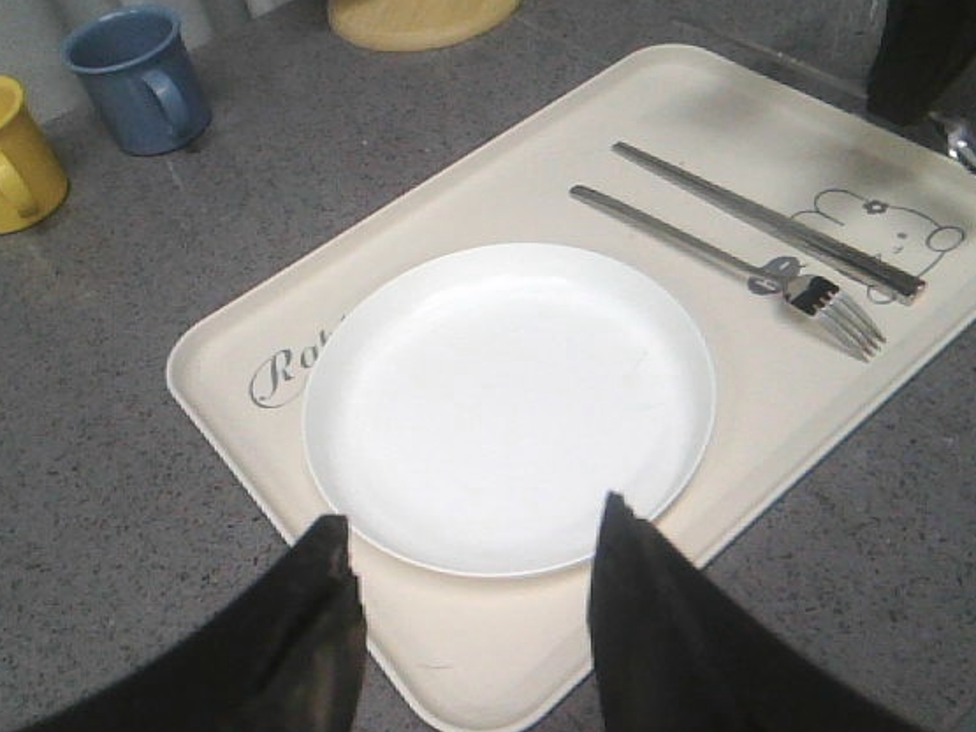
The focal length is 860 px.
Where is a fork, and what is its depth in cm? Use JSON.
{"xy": [811, 294], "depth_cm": 40.3}
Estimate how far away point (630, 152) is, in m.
0.503
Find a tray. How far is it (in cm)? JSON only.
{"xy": [484, 653], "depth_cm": 33.0}
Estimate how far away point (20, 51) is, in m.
0.584
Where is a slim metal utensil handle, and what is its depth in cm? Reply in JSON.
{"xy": [859, 266], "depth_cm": 42.3}
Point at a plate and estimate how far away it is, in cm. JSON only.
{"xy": [514, 382], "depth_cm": 40.6}
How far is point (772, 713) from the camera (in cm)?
7.4
